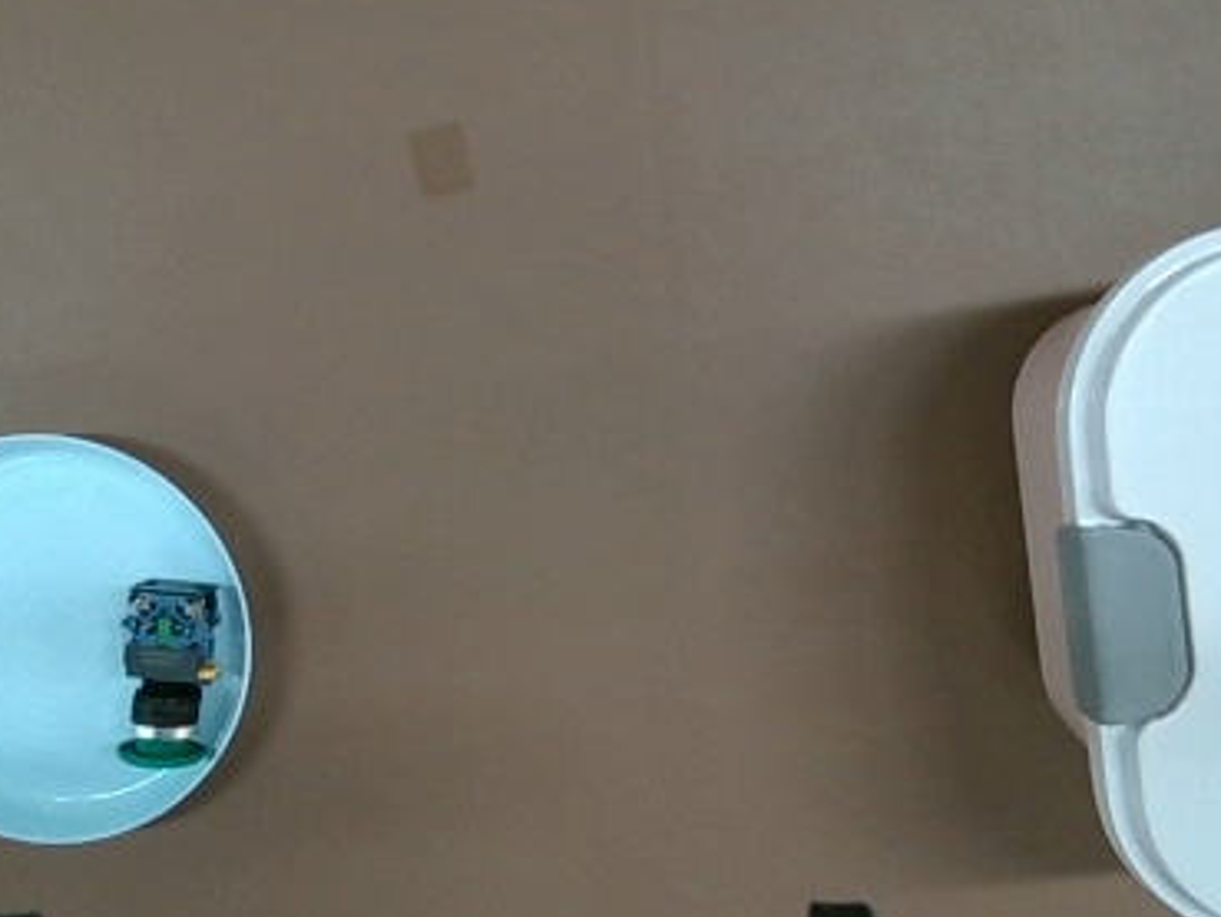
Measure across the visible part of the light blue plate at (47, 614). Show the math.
Actual span ≈ 18.4 cm
Edge pixels: (47, 435), (47, 842)
Apparent span = 842 - 435 = 407 px
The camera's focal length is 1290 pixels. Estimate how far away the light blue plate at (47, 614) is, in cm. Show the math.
Depth = focal length * actual span / apparent span = 1290 * 18.4 / 407 = 58.3 cm
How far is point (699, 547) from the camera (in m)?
0.563
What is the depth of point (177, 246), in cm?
56.5
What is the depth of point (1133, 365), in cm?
39.6
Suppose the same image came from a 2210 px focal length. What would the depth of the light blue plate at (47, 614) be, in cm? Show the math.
Depth = focal length * actual span / apparent span = 2210 * 18.4 / 407 = 99.9 cm
